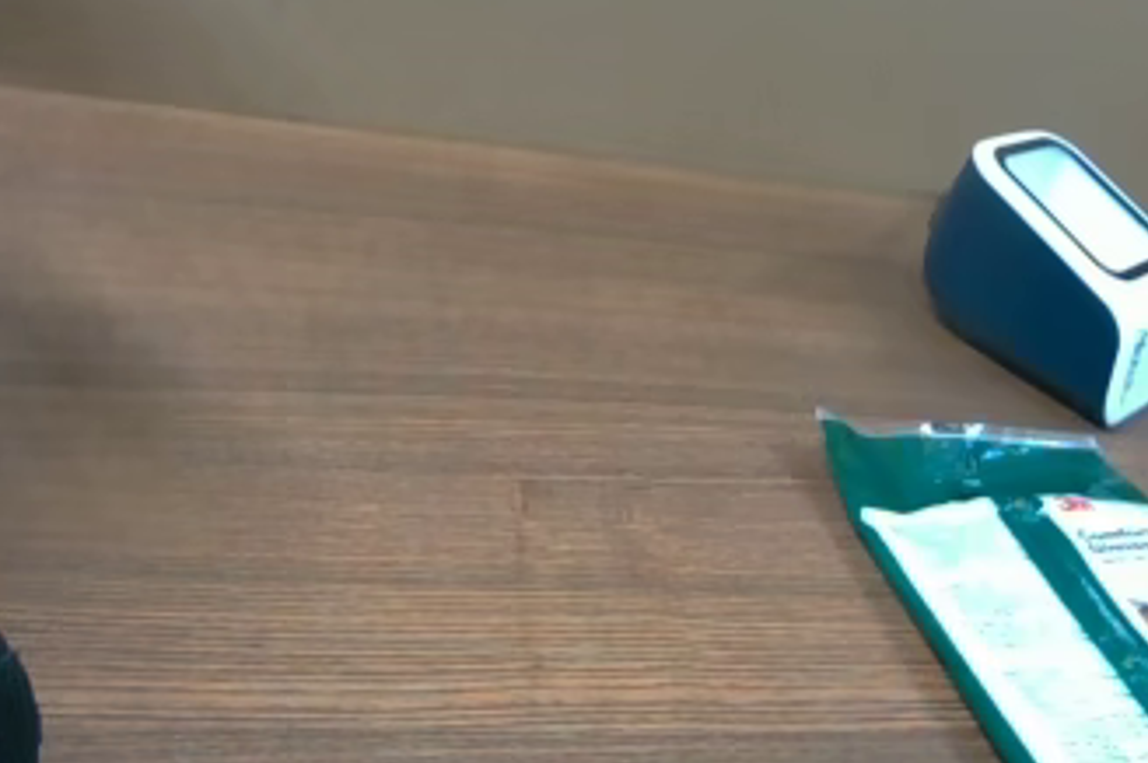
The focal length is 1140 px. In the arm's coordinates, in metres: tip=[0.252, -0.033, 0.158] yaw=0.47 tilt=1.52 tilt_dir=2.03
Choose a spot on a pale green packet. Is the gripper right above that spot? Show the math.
Pale green packet: at (1055, 582)
Going straight down, the gripper lands: below the picture
Gap right in the picture ≈ 0.182 m
Gap up in the picture ≈ 0.218 m
Picture right, in the arm's axes = (cos(yaw), sin(yaw)) = (cos(0.47), sin(0.47)) = (0.892, 0.453)
Picture up, in the arm's axes = (-sin(yaw), cos(yaw)) = (-0.453, 0.892)
Move = gap right × picture right + gap up × picture up = 0.182 × (0.892, 0.453) + 0.218 × (-0.453, 0.892) = (0.064, 0.277) m
New position = tip + move = (0.252, -0.033) + (0.064, 0.277) = (0.316, 0.244) m
Distance to move = √(0.064² + 0.277²) = 0.284 m
Lined up (within 0.02 m)? 0.284 ≥ 0.02, so no
